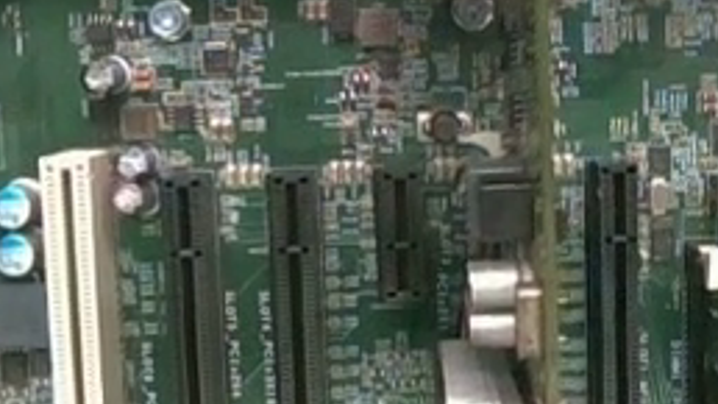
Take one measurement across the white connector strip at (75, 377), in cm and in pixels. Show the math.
True size ≈ 1.3 cm
Edge pixels: (50, 379), (122, 374)
Size in pixels = √((122 - 50)² + (379 - 374)²) = 72 px
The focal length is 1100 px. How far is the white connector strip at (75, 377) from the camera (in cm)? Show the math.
Distance = focal length · true size / size in pixels = 1100 · 1.3 / 72 = 19.9 cm
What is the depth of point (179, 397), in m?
0.22
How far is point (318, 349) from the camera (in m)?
0.22
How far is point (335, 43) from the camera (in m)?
0.21
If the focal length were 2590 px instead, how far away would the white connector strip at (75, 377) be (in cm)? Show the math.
Distance = focal length · true size / size in pixels = 2590 · 1.3 / 72 = 46.8 cm
